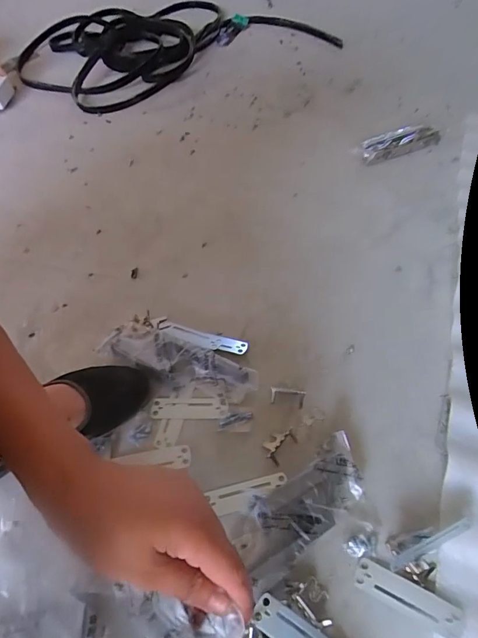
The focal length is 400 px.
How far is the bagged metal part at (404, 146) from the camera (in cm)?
76.2
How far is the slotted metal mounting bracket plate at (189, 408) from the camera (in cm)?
49.9
